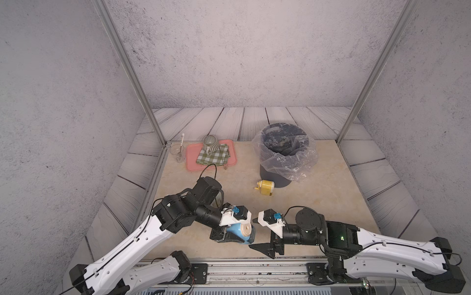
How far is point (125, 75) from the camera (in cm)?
89.8
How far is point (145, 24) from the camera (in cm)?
77.4
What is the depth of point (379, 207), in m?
0.920
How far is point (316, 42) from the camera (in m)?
0.827
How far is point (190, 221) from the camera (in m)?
0.473
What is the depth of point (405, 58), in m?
0.761
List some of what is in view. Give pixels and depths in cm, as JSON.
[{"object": "blue pencil sharpener", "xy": [243, 230], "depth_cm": 55.6}, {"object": "aluminium mounting rail", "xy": [196, 273], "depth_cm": 74.4}, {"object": "clear glass with stick", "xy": [178, 149], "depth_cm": 112.6}, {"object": "clear plastic bin liner", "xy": [285, 147], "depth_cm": 99.1}, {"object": "green checkered cloth", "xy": [221, 157], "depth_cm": 112.7}, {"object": "pink plastic tray", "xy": [193, 150], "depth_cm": 118.8}]
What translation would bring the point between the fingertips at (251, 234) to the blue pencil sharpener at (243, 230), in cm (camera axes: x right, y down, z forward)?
-2.3, -2.7, -3.9
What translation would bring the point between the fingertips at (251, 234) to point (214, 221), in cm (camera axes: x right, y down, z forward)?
-10.9, -6.5, -6.5
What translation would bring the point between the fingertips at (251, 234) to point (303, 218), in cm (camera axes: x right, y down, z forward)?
12.9, -8.9, -11.7
